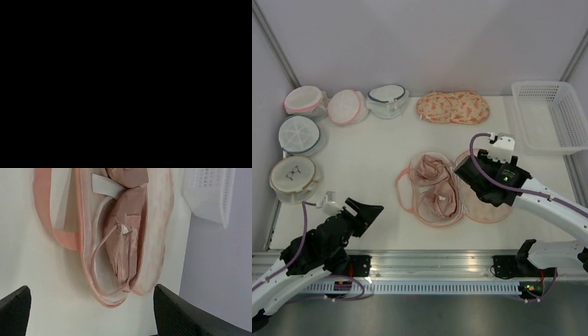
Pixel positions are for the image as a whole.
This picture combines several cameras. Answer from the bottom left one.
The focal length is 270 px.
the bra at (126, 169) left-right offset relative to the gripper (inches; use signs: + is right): +1.9
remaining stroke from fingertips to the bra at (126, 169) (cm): 23.5
